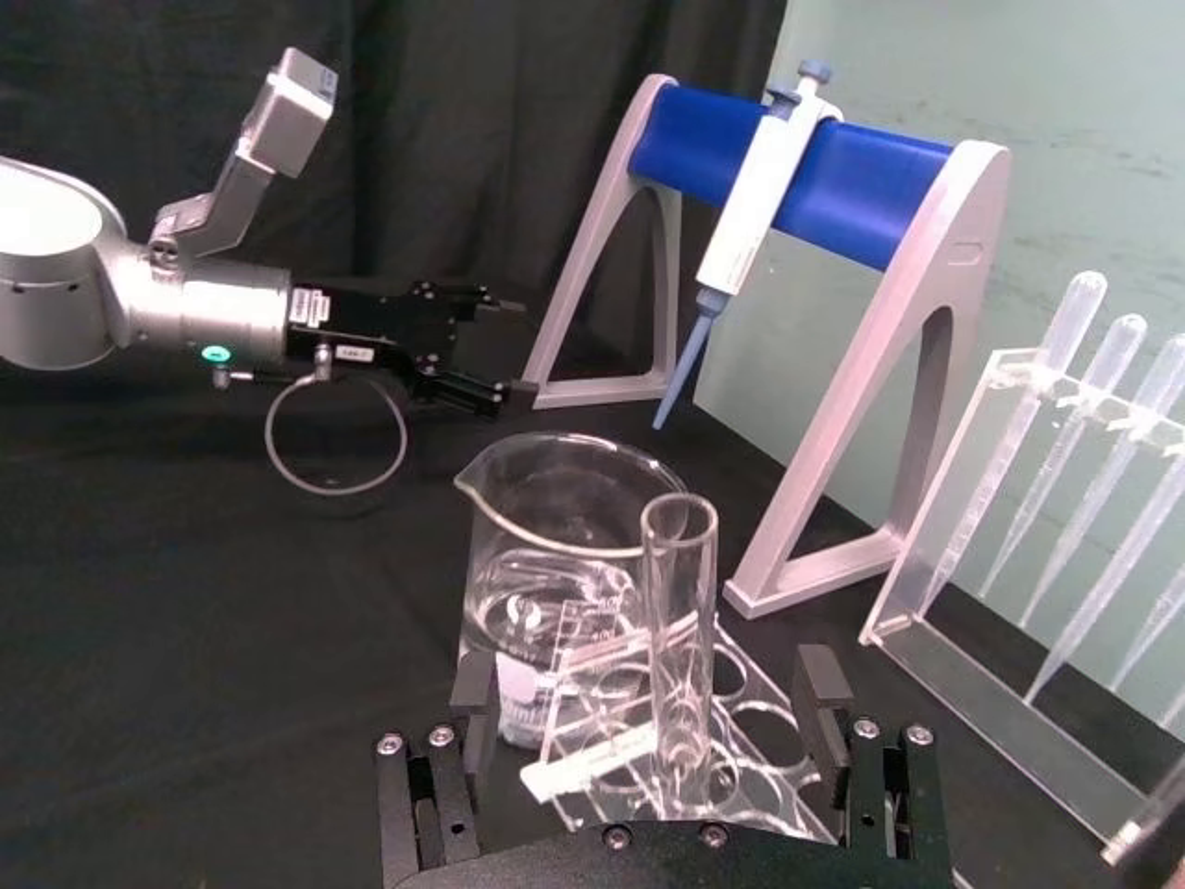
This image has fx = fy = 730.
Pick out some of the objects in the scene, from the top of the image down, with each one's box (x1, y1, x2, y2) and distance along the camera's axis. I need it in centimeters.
1. white and blue pipette: [654, 61, 841, 430], 41.3 cm
2. clear plastic pipette: [922, 272, 1107, 607], 32.3 cm
3. clear plastic pipette: [976, 315, 1146, 598], 31.4 cm
4. clear acrylic pipette rack: [861, 350, 1185, 850], 39.8 cm
5. glass beaker: [454, 432, 685, 748], 36.1 cm
6. clear plastic pipette: [1026, 456, 1185, 704], 32.6 cm

